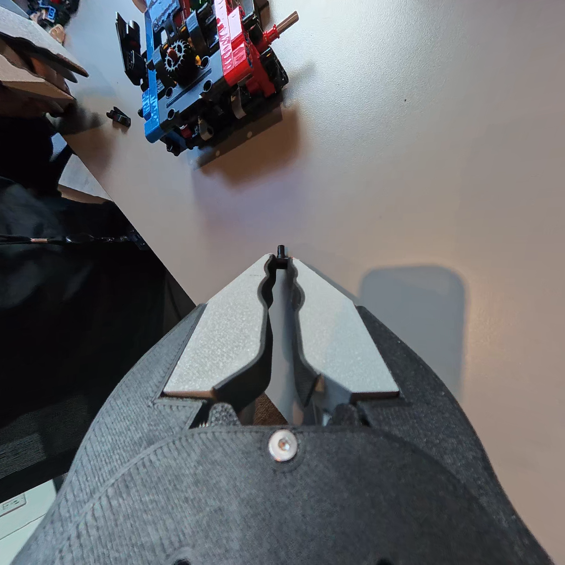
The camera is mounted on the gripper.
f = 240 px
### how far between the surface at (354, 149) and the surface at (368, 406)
Straight line: 137 mm.

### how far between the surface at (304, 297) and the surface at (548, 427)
Straight line: 106 mm.

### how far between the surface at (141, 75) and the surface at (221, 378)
Straight line: 217 mm.

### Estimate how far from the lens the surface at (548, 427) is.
Approximately 91 mm.

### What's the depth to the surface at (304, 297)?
100 mm or so.

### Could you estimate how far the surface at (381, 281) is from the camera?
Looks like 126 mm.

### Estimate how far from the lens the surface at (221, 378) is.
67 mm or so.

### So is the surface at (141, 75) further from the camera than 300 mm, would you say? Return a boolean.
false

